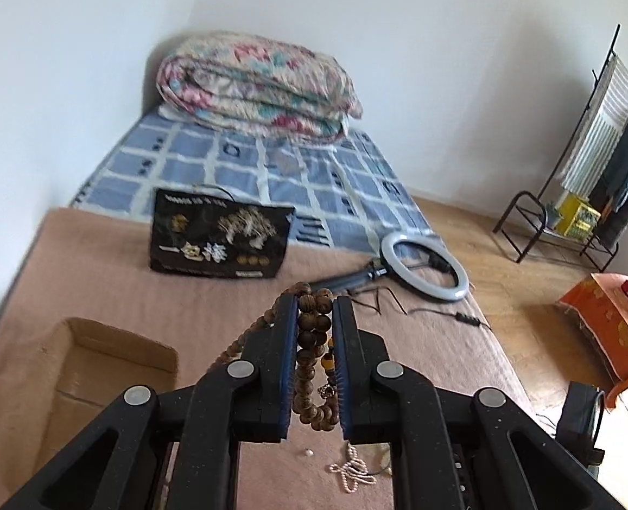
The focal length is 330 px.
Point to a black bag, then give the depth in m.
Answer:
[219,241], 0.535 m

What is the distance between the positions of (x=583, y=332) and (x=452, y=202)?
1231 millimetres

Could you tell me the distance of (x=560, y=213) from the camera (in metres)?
1.799

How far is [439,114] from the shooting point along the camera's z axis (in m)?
1.670

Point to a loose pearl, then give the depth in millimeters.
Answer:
[309, 452], 391 millimeters

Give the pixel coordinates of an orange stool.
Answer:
[615,327]

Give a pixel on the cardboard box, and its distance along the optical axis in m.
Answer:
(95, 381), 0.346 m

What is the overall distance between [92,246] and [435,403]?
61.4 cm

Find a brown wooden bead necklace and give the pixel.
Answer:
(312,349)

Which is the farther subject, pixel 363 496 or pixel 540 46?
pixel 540 46

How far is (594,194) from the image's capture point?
73.76 inches

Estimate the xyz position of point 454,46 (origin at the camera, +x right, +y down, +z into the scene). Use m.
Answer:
(0.758, -1.084, 1.411)

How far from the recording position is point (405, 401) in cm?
7.0

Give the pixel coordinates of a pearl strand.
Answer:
(353, 471)

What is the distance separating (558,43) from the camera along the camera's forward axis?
137.9cm

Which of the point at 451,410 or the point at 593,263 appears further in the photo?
the point at 593,263

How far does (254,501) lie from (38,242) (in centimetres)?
53.5

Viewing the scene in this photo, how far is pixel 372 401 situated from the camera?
0.075 m

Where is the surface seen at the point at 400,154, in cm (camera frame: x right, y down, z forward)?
(50.0, -57.0, 181.1)

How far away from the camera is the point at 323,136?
1192 mm

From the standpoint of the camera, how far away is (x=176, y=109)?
1002 mm

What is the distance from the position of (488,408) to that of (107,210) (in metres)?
0.736

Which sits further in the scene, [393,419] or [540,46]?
[540,46]
